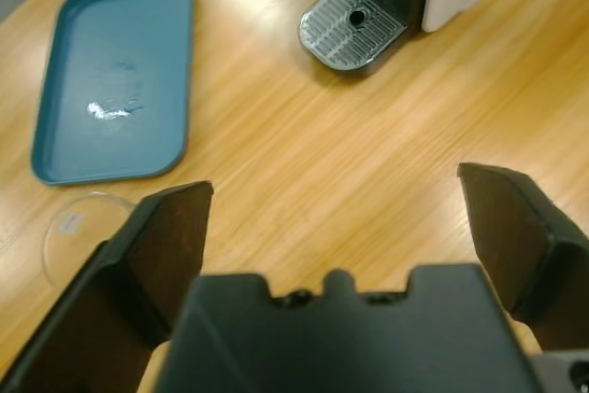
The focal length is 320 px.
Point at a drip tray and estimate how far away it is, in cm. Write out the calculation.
Pixel: (345, 29)
Edges: (319, 58), (374, 3)
Size in the image = √((374 - 319)² + (58 - 3)²) = 78 px
Actual size ≈ 7.2 cm
Depth = focal length · actual size / size in the image = 320 · 7.2 / 78 = 29.5 cm
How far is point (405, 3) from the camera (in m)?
0.267
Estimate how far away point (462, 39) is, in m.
0.305
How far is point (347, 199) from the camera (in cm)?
28.6
